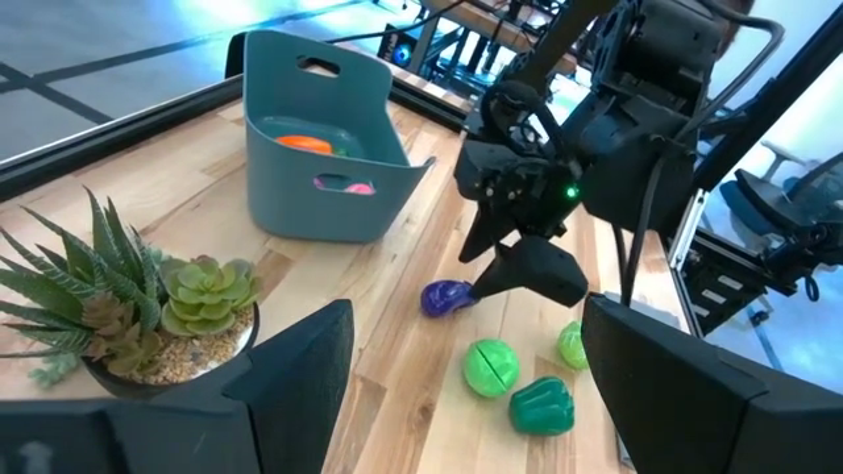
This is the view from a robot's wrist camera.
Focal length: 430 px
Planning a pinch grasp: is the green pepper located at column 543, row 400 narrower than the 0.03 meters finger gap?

nope

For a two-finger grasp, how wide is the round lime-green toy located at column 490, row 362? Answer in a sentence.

The round lime-green toy located at column 490, row 362 is roughly 0.049 meters across.

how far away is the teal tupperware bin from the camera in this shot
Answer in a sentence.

The estimated depth of the teal tupperware bin from the camera is 0.594 meters.

